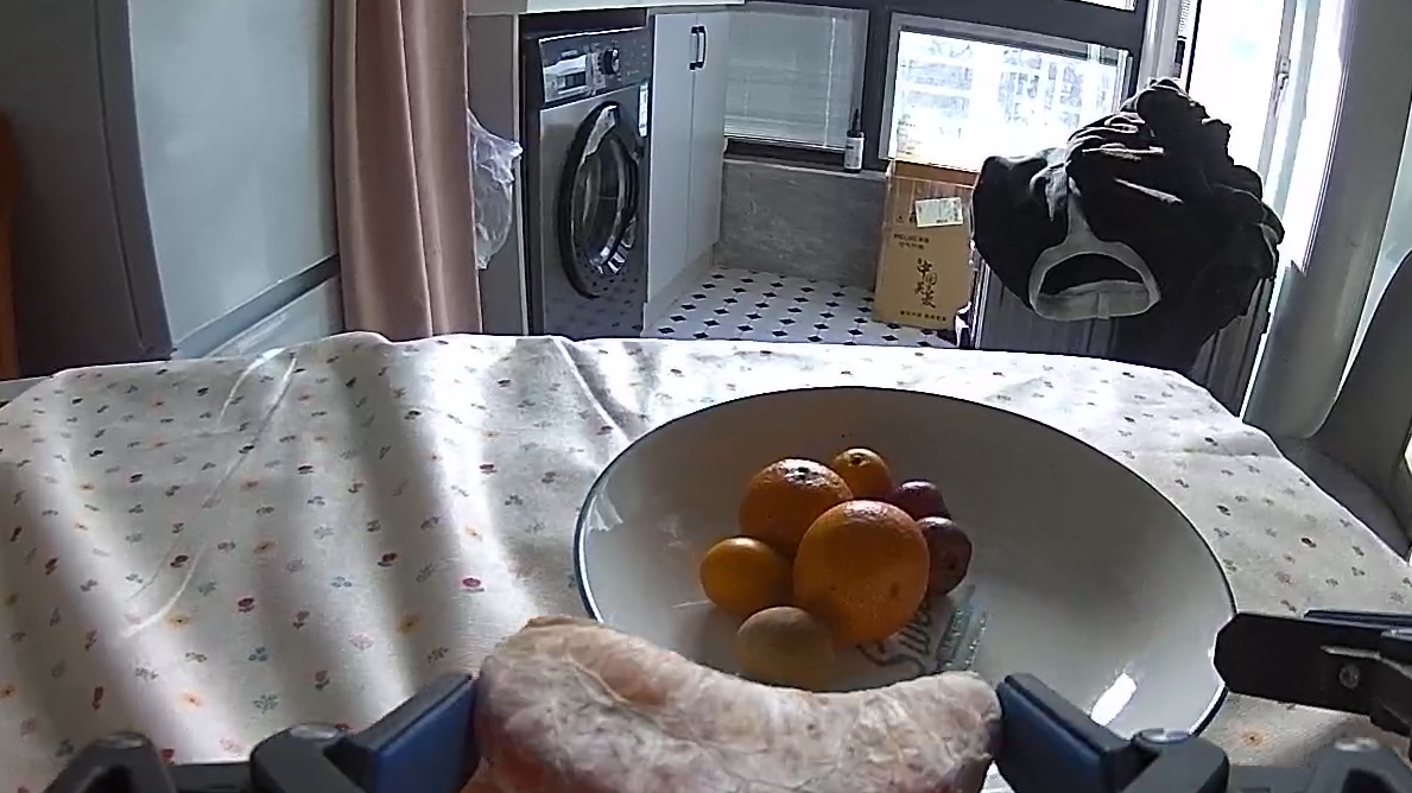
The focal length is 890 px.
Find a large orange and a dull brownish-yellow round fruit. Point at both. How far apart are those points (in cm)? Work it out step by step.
Large orange: at (861, 569), depth ≈ 25.2 cm
Dull brownish-yellow round fruit: at (786, 642), depth ≈ 24.3 cm
Difference in the image plane ≈ 2.9 cm
Depth difference = 25.2 - 24.3 = 0.9 cm
Distance = √(difference in the image plane² + depth difference²) = √(2.9² + 0.9²) = 3.0 cm
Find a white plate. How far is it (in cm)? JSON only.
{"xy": [1087, 503], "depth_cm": 31.1}
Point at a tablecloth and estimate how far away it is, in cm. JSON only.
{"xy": [196, 539], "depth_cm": 30.0}
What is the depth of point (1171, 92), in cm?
104.5
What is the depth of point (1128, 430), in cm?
41.6
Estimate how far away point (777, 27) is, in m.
2.569
